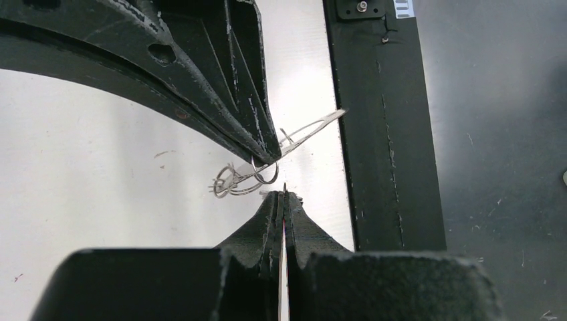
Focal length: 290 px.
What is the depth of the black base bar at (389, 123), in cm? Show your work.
Physical span ≈ 13.2 cm
Opposite edges: (340, 130), (429, 119)
Apparent span = √((429 − 340)² + (130 − 119)²) = 90 px
Distance = focal length × physical span / apparent span = 290 × 13.2 / 90 = 42.5 cm
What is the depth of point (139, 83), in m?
0.108
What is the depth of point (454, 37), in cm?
42.2
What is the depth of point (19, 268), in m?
0.339
